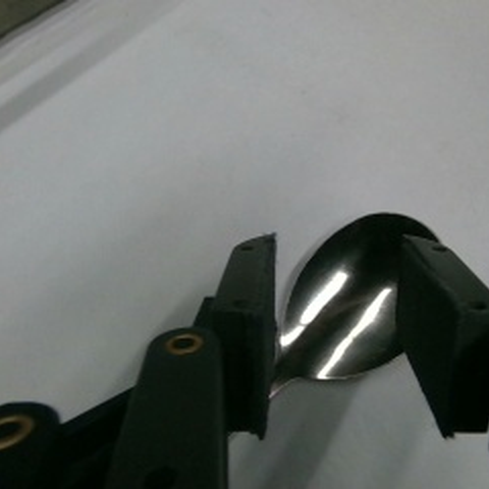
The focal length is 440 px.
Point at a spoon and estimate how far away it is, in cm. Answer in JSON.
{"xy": [337, 339], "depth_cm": 11.1}
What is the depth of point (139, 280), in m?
0.129
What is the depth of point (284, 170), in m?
0.151
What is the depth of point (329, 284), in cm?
11.9
